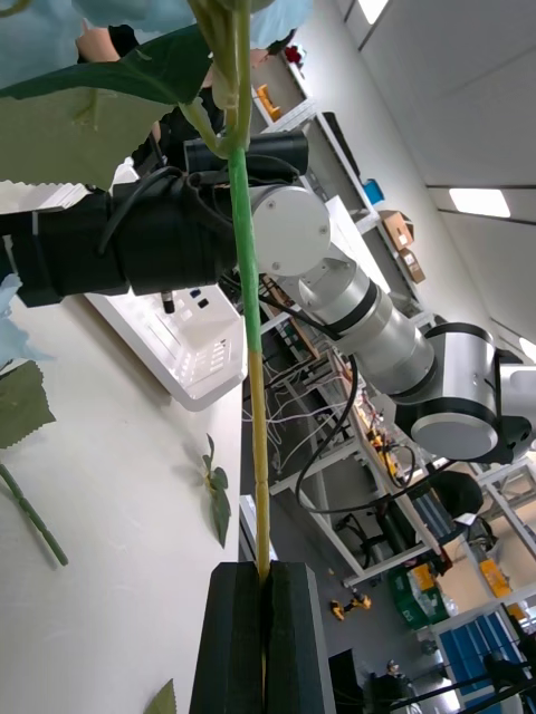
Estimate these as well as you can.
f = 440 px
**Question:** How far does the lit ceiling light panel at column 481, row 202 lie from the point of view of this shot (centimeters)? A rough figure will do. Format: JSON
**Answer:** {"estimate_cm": 465}

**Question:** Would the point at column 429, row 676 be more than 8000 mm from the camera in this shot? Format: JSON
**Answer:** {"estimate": false}

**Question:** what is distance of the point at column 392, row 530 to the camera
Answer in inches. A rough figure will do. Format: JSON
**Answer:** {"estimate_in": 140}

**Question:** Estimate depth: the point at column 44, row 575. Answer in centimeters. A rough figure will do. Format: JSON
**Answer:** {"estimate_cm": 33}

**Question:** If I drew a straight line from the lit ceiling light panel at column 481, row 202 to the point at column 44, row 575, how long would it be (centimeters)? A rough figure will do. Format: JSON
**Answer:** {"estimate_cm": 530}

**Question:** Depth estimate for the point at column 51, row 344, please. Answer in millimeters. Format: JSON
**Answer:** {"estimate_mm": 489}

